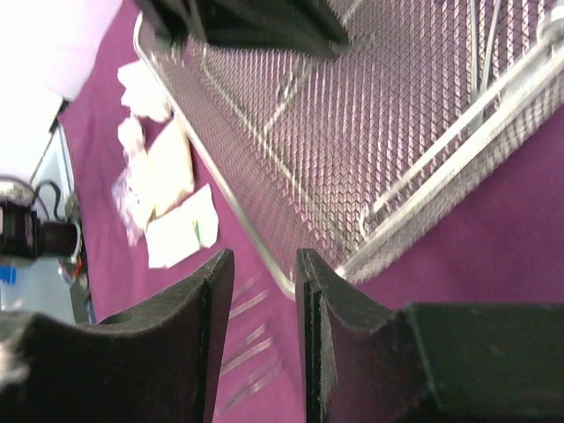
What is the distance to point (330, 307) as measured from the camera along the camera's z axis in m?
0.081

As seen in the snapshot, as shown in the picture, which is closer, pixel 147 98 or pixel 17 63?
pixel 147 98

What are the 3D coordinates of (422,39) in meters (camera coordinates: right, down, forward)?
(0.094, -0.118, 0.232)

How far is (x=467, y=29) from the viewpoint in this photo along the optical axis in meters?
0.213

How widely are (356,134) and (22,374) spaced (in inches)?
9.87

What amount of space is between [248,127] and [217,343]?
25.5 cm

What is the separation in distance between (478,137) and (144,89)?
0.407m

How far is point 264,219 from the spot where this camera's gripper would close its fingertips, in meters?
0.102

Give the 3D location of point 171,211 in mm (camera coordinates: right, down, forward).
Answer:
(-129, -4, 401)

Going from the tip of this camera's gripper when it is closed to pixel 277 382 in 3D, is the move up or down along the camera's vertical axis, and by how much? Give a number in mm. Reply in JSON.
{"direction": "down", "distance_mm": 121}

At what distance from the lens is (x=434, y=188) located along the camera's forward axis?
0.157 metres

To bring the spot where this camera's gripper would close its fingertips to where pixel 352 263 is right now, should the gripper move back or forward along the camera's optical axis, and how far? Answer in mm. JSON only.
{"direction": "forward", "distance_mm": 30}

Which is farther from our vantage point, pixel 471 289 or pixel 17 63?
pixel 17 63

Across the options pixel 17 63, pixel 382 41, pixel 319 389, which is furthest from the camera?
pixel 17 63

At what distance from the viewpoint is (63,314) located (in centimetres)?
59.9

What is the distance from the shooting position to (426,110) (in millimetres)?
226

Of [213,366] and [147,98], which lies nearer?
[213,366]

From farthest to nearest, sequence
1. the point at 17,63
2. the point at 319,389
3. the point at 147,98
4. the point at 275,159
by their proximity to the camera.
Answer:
the point at 17,63 → the point at 147,98 → the point at 275,159 → the point at 319,389

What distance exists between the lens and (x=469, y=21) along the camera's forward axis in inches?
8.38

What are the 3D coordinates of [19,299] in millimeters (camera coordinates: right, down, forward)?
(-596, 191, 777)

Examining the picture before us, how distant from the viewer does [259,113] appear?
0.326m

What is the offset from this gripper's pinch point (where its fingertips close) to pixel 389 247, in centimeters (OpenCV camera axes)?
(6.6, 0.1, 3.8)

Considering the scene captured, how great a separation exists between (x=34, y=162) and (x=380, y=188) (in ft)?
2.747

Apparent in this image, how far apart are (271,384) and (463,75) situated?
0.268 meters

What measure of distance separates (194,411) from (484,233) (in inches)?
7.30

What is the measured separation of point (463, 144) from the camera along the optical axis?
0.490ft

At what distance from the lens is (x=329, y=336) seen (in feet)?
0.233
